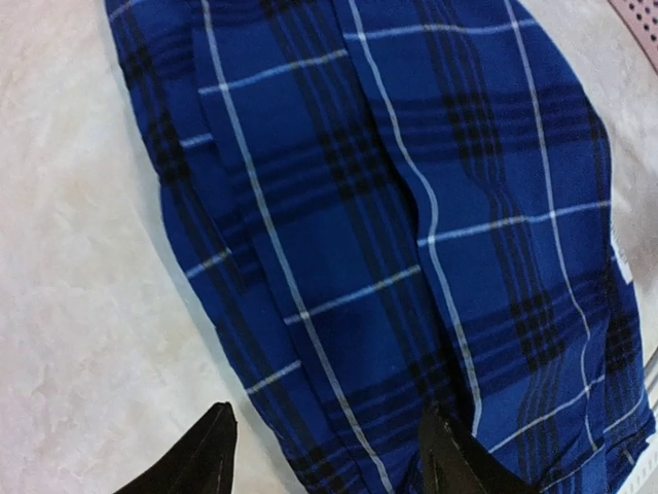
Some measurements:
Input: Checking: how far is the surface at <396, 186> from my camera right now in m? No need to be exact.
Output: 0.17 m
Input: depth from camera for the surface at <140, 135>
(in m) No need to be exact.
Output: 0.18 m
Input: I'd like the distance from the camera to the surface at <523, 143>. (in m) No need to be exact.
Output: 0.19 m
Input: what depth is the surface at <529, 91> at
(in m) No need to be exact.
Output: 0.18 m
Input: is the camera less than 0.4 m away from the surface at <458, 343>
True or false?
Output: true
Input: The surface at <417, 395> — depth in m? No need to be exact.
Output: 0.16 m
